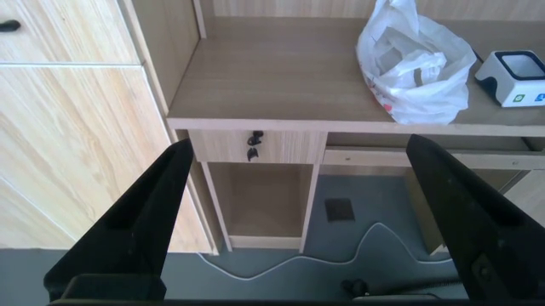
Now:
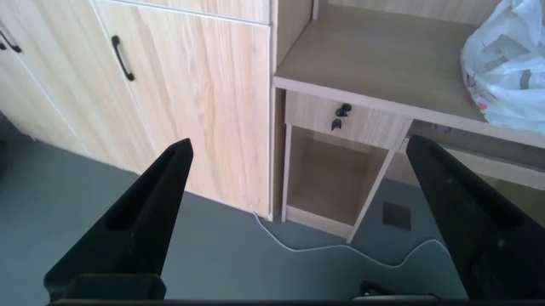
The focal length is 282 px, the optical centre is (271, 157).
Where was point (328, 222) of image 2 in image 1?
[275, 239]
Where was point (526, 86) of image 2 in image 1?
[420, 82]
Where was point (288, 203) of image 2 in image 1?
[229, 233]
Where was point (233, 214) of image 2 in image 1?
[174, 260]
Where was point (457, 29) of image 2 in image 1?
[347, 25]
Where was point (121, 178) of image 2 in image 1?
[22, 259]
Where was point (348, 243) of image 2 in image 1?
[301, 253]
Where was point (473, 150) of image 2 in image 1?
[389, 146]
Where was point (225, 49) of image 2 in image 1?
[97, 99]
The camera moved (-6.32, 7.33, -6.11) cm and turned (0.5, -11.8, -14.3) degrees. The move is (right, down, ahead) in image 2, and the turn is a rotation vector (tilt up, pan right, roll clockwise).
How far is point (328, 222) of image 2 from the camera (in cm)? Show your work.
Match in image 1: (275, 239)
Lens distortion: small
Without the rotation = (275, 239) rotated by (-0.5, 11.8, 14.3) degrees = (312, 249)
Parallax in y = 249 - 222 = 27 px
Pixels from centre = 249 - 157 = 92 px
Depth = (focal length × move down - pixels from centre × move ahead) / parallax = (282 × 7.33 - 92 × (-6.11)) / 27 = (2067.06 - (-562.12)) / 27 = 2629.18 / 27 = 97.4 cm
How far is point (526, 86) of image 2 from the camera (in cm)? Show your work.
Match in image 1: (420, 82)
Lens distortion: small
Without the rotation = (420, 82) rotated by (-0.5, 11.8, 14.3) degrees = (521, 126)
Parallax in y = 126 - 86 = 40 px
Pixels from centre = 126 - 157 = -31 px
Depth = (focal length × move down - pixels from centre × move ahead) / parallax = (282 × 7.33 - (-31) × (-6.11)) / 40 = (2067.06 - 189.41) / 40 = 1877.65 / 40 = 46.9 cm
